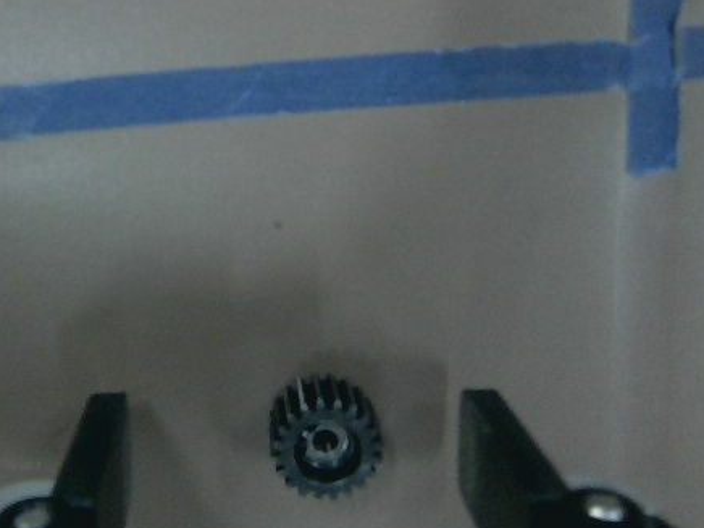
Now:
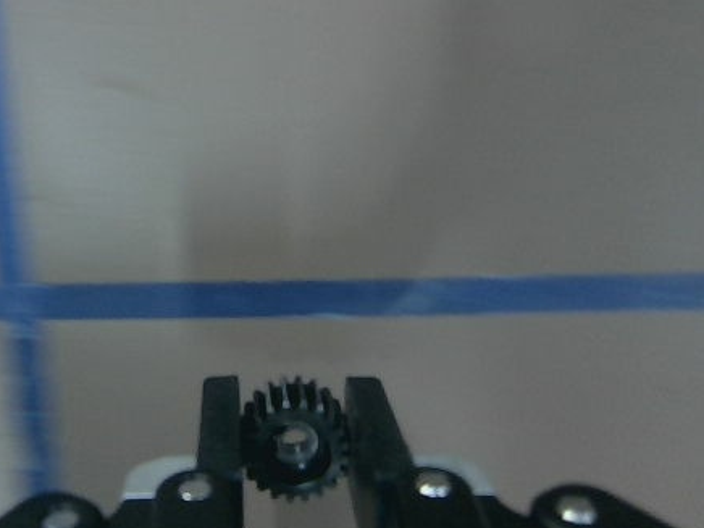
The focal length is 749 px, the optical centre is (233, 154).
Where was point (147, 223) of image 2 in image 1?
out of view
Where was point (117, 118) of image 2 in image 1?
out of view
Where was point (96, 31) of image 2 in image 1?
out of view
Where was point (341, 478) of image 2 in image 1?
on the gripper
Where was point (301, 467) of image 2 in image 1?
on the gripper
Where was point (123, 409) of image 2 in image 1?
out of view
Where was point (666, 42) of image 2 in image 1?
out of view
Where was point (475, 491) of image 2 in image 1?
on the gripper
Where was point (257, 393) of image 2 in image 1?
on the gripper
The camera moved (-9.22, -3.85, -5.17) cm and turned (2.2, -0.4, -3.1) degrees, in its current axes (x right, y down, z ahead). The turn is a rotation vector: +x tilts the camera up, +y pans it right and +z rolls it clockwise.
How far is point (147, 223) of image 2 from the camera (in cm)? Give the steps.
Match in image 1: out of view, so can't triangulate
Estimated depth ~ 19.4 cm
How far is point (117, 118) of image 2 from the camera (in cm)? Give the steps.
Match in image 1: out of view, so can't triangulate
Estimated depth ~ 19.0 cm
